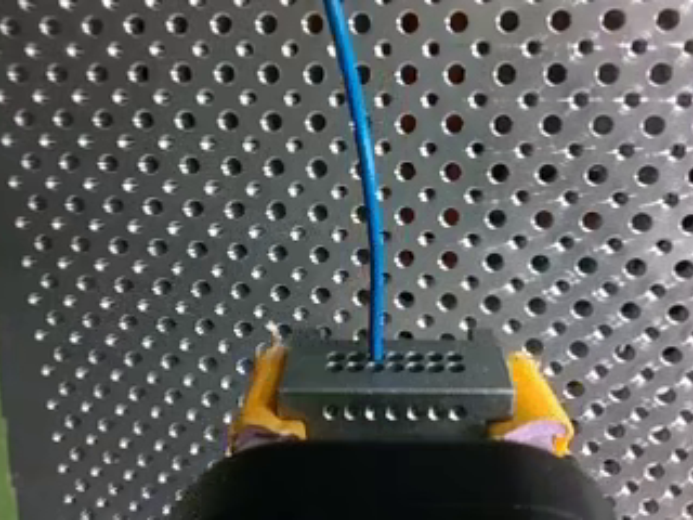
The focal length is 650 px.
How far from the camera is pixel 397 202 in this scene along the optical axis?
29.1cm

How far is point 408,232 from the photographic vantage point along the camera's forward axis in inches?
11.59

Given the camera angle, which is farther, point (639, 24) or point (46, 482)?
point (46, 482)

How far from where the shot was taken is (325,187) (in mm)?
296

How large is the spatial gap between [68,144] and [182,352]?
4.45 inches

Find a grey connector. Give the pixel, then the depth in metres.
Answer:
(397, 365), 0.125 metres

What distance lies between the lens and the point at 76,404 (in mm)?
360

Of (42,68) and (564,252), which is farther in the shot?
(42,68)

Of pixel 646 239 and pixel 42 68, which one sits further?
pixel 42 68

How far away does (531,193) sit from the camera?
0.911 ft

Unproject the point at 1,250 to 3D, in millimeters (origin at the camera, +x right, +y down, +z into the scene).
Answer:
(-174, -5, 342)

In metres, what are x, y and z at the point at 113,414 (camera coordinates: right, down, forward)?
(-0.124, 0.083, 0.357)

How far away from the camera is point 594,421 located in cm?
30.0

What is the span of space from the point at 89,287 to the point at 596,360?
25.1 cm

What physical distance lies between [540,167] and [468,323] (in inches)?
3.14

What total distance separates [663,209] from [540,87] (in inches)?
2.87

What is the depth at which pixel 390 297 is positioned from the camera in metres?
0.305

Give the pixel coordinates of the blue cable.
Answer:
(367, 183)

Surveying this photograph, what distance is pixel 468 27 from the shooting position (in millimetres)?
265
